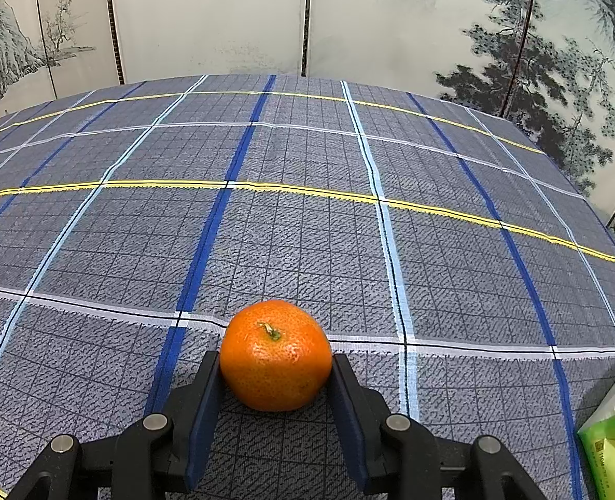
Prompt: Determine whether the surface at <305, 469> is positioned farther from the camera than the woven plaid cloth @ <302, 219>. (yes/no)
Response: no

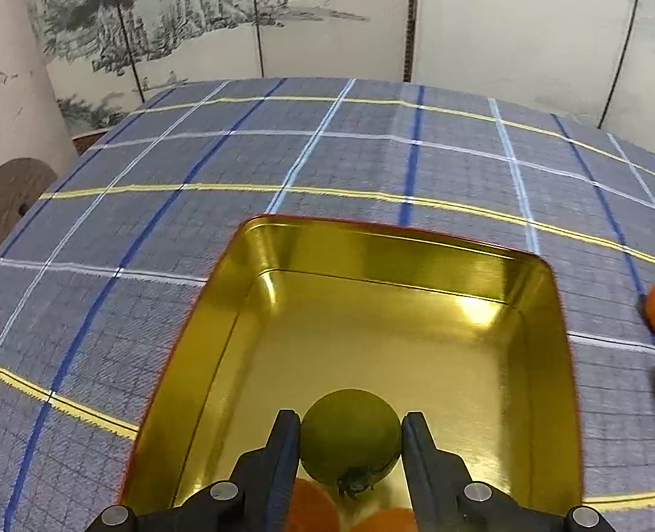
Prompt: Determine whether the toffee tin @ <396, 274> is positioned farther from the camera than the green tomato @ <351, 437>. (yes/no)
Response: yes

